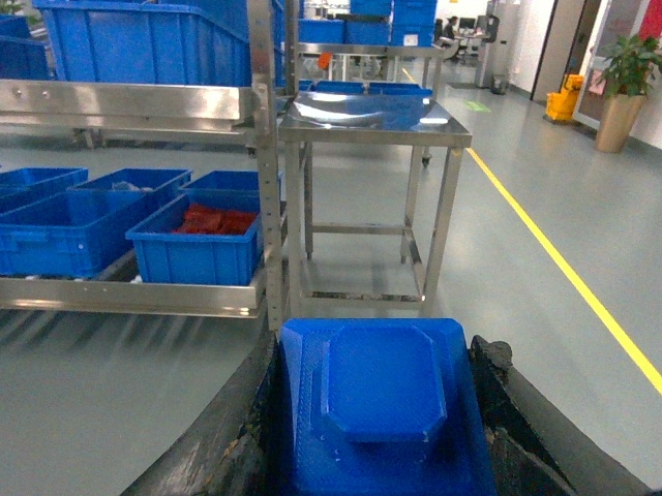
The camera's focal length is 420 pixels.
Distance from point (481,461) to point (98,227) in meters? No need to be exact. 1.4 m
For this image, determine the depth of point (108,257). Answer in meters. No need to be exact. 1.3 m
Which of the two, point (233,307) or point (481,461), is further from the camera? point (233,307)
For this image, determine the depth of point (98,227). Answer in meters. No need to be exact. 1.3 m
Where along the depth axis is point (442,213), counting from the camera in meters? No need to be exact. 1.3 m
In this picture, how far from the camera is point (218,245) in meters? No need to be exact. 1.2 m
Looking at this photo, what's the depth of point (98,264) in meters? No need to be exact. 1.3 m
